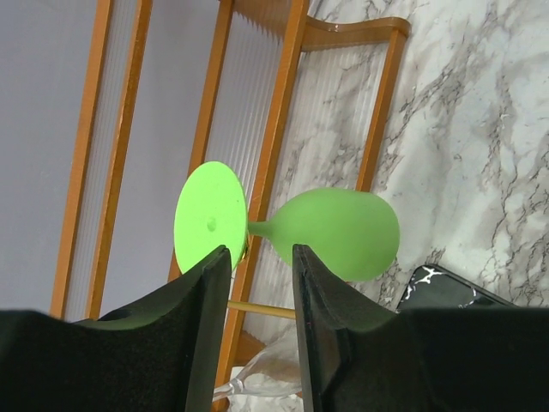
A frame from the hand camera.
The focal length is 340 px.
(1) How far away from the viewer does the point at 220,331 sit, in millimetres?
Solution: 125 millimetres.
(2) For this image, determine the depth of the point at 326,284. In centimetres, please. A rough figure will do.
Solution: 10 centimetres.
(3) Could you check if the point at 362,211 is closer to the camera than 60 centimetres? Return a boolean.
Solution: True
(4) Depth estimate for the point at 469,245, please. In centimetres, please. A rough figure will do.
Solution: 36 centimetres.
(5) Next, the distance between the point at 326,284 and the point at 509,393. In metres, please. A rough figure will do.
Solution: 0.07 metres.
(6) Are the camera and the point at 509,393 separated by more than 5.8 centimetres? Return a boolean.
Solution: False
